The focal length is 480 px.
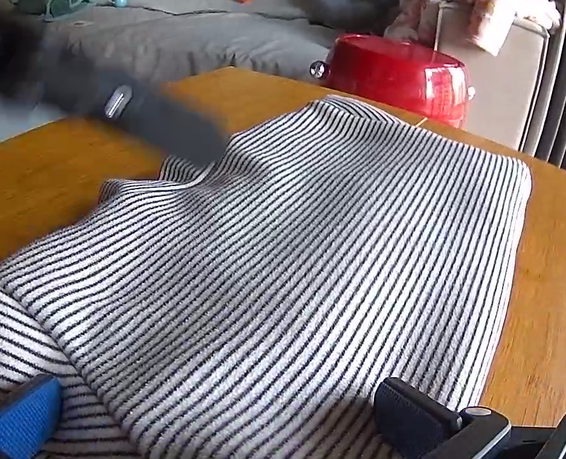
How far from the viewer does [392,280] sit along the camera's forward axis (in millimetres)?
197

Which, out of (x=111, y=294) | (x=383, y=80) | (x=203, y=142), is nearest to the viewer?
(x=203, y=142)

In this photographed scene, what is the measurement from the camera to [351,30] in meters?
1.475

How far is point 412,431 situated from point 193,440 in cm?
6.1

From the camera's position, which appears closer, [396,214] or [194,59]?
[396,214]

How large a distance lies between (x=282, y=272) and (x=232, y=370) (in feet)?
0.180

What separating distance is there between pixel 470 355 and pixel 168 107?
14.2 cm

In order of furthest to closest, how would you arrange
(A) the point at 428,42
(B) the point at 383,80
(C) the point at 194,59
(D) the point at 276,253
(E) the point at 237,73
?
(C) the point at 194,59
(A) the point at 428,42
(B) the point at 383,80
(E) the point at 237,73
(D) the point at 276,253

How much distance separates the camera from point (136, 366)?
14.4cm

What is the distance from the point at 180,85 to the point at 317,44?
0.794 meters

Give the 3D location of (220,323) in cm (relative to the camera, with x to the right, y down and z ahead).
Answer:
(-2.2, 3.3, 16.6)

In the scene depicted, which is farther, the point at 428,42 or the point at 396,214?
the point at 428,42

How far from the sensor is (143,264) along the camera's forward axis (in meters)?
0.191

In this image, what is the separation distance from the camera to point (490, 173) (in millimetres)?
279

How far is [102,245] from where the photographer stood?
7.63 inches

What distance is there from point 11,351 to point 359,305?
0.128m

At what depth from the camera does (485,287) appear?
207 mm

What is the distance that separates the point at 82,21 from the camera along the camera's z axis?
1498mm

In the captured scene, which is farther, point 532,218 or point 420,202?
point 532,218

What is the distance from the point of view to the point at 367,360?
16.2 centimetres

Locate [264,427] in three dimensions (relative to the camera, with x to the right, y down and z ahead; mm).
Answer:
(-4, 58, 133)

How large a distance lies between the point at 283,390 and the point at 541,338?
0.159m

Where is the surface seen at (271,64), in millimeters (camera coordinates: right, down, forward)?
(-19, -406, 1126)
